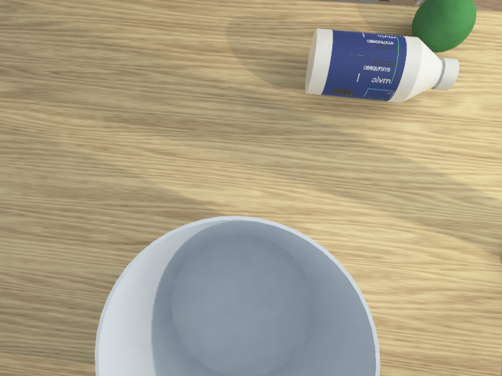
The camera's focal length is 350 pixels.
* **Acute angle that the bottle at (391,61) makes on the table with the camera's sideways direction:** 7 deg
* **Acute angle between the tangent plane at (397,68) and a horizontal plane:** 22 deg
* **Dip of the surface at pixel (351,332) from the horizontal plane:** 85 deg
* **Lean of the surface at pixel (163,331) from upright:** 10 deg
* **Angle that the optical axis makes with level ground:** 85 deg
